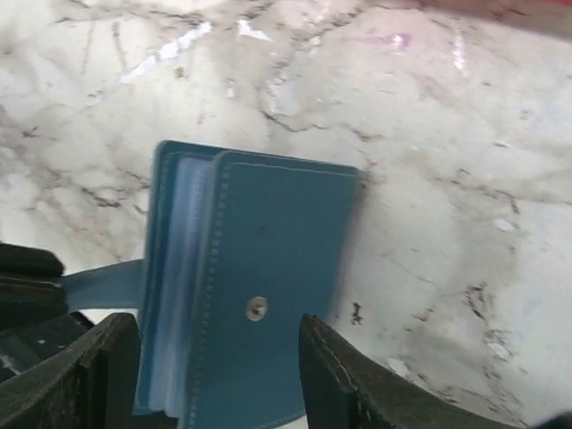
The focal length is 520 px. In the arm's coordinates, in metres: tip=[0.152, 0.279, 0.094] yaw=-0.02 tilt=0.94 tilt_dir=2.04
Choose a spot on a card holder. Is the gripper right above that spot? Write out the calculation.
Card holder: pixel (251, 210)
Going straight down, the gripper lands at: (283, 304)
Gap right in the picture ≈ -0.003 m
Gap up in the picture ≈ 0.033 m
Picture right, in the arm's axes = (cos(yaw), sin(yaw)) = (cos(-0.02), sin(-0.02)) = (1.000, -0.020)
Picture up, in the arm's axes = (-sin(yaw), cos(yaw)) = (0.020, 1.000)
Move = gap right × picture right + gap up × picture up = -0.003 × (1.000, -0.020) + 0.033 × (0.020, 1.000) = (-0.002, 0.033) m
Target = tip + move = (0.152, 0.279) + (-0.002, 0.033) = (0.150, 0.312) m
Length of the move = √((-0.002)² + 0.033²) = 0.033 m
Lined up (within 0.02 m)? 0.033 ≥ 0.02, so no
